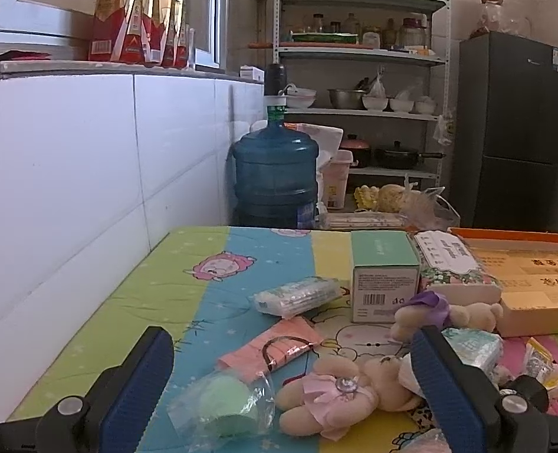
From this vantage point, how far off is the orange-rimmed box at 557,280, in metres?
about 0.391 metres

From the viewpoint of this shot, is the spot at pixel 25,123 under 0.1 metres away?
no

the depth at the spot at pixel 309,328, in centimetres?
about 32.5 centimetres

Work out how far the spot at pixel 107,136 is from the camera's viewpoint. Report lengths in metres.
about 0.401 metres

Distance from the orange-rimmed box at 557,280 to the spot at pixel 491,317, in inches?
about 9.4 inches

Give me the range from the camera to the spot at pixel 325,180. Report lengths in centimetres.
about 149.9 centimetres

